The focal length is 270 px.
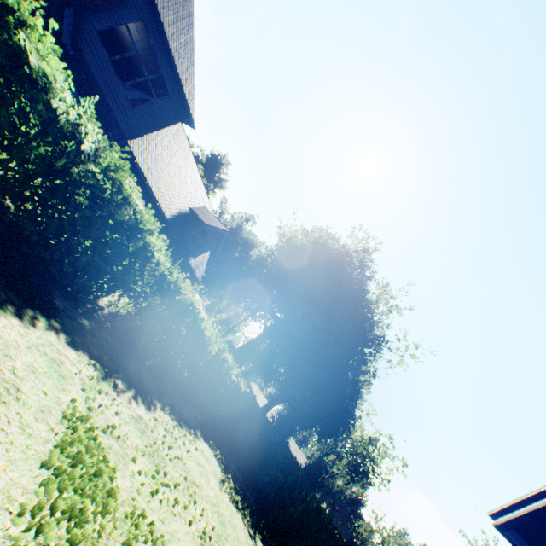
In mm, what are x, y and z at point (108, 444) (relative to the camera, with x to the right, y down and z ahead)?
(-2655, 2766, 4414)

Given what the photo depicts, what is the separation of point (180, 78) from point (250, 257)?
5343 cm

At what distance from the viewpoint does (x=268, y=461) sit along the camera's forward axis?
1423cm

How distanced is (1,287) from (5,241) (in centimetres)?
134

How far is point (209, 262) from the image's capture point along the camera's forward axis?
6569 centimetres

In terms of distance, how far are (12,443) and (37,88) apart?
4841mm

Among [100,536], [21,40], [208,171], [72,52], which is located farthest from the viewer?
[208,171]

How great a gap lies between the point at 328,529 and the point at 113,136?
67.2 feet

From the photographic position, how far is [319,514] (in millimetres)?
12664

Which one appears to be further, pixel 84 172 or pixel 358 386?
pixel 358 386

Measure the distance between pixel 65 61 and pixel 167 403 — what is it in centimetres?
1337

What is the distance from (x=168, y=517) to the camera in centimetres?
478

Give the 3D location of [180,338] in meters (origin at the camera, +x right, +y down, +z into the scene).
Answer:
(-2.91, 2.05, 8.57)

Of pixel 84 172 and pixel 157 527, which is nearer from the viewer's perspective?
pixel 157 527

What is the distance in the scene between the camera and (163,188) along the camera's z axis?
16125 millimetres

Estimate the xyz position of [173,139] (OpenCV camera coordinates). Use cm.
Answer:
(-641, -861, 1761)

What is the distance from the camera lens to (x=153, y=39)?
1181 cm

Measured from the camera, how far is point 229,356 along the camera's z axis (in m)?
11.1

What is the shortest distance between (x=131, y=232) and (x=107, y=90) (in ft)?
32.6

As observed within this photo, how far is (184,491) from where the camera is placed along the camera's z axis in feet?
19.0

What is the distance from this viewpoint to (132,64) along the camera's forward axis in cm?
1741

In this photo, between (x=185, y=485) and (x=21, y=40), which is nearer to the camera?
(x=21, y=40)

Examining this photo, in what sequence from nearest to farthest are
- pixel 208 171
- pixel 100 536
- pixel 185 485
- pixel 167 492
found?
pixel 100 536, pixel 167 492, pixel 185 485, pixel 208 171
